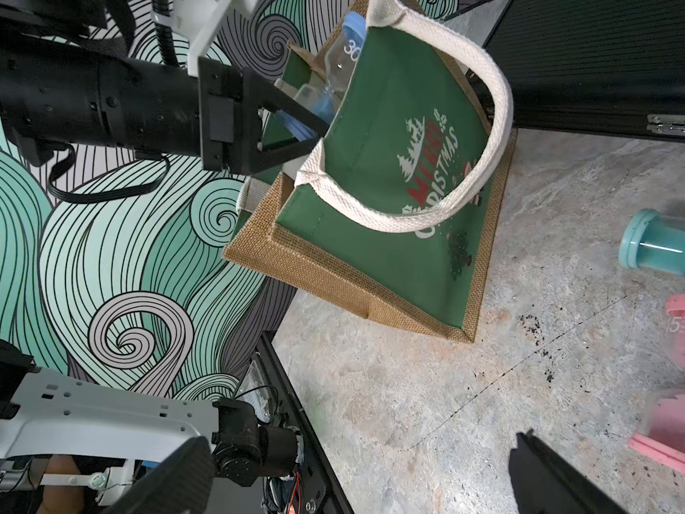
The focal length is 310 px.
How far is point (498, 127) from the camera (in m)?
0.205
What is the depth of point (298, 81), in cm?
36.5
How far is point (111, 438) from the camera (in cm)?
33.2
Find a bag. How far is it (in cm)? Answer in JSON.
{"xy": [408, 156], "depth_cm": 26.4}
